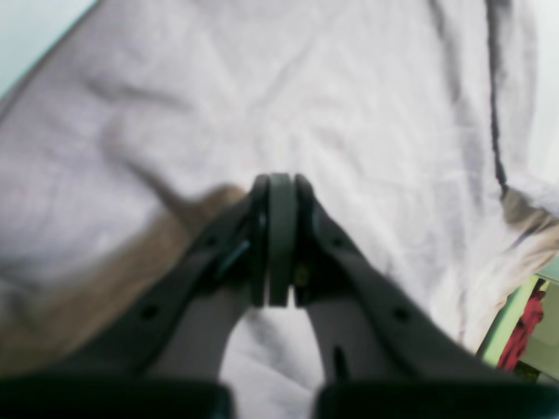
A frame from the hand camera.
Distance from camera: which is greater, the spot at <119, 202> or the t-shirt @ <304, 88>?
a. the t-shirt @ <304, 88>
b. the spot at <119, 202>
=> a
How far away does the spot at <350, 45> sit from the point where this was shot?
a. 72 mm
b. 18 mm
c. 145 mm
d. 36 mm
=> c
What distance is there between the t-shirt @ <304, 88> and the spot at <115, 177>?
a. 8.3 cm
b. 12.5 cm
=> a
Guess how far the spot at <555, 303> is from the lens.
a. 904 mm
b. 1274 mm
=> b
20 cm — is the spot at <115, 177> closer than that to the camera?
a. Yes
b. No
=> a
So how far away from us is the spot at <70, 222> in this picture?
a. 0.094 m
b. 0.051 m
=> a
